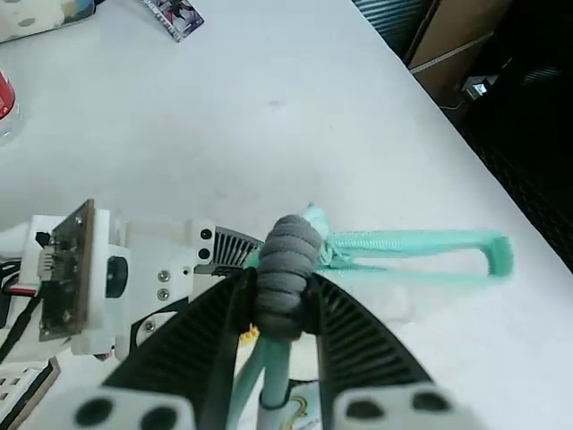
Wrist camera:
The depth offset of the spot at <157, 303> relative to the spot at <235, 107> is -10.9 in.
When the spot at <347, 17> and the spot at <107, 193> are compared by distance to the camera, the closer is the spot at <107, 193>.
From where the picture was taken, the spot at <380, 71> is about 21.7 in away.
